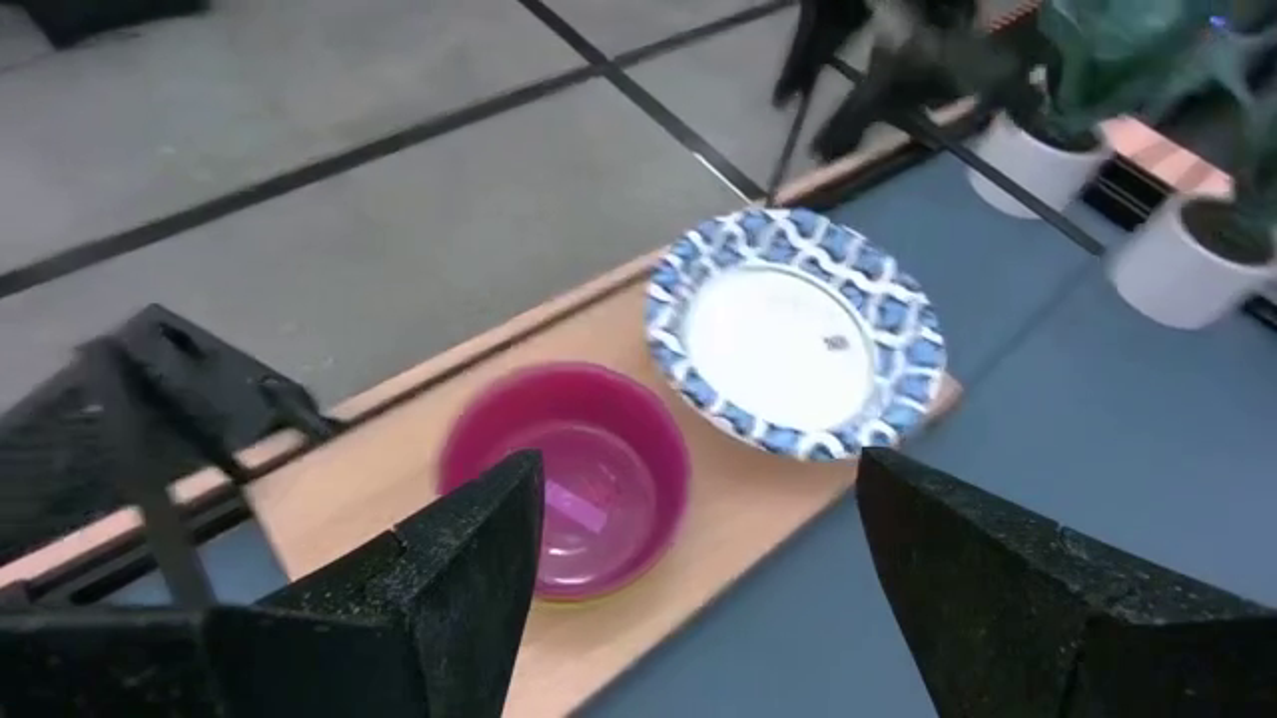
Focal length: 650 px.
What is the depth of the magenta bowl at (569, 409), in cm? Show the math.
Physical span ≈ 11.5 cm
Opposite edges: (495, 386), (655, 559)
Span in the image = √((655 − 495)² + (559 − 386)²) = 236 px
Distance from the camera = focal length × physical span / span in the image = 650 × 11.5 / 236 = 31.7 cm
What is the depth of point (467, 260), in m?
1.520
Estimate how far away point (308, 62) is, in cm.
184.2
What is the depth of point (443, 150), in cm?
171.3
